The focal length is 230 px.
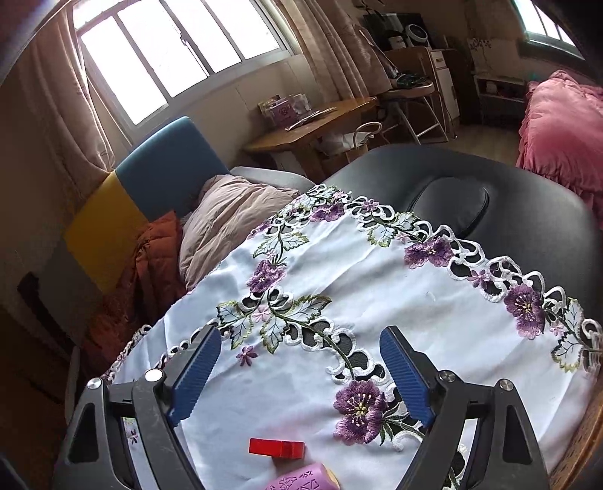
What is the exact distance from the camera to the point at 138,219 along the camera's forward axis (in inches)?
28.55

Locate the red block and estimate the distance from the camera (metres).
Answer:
(277, 449), 0.144 metres

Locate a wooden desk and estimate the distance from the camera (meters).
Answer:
(313,124), 0.803 meters

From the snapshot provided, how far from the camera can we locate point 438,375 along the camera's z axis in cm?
6.8

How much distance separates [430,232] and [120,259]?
990mm

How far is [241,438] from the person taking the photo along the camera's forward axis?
0.19 metres

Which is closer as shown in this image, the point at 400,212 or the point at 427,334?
the point at 427,334

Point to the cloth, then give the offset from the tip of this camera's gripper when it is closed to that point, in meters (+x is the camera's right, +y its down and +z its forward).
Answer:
(377, 294), offset (0.083, -0.003, 0.113)

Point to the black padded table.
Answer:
[509, 196]

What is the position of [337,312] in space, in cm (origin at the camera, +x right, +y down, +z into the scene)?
(4.1, 5.4, 25.1)

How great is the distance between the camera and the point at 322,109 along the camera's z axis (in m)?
1.09

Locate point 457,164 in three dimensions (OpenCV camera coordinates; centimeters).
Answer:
(29.5, -18.6, 33.2)

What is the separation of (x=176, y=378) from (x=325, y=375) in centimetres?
16.9

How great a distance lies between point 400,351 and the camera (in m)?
0.09

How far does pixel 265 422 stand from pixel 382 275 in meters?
0.21

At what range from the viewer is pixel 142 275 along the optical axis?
537 millimetres

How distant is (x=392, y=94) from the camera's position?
3.485ft

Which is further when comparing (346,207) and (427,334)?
(346,207)

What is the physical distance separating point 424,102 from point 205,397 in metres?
2.00

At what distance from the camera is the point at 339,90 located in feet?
3.66

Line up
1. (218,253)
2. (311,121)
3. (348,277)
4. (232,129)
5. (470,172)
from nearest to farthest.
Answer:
(348,277) → (470,172) → (218,253) → (311,121) → (232,129)
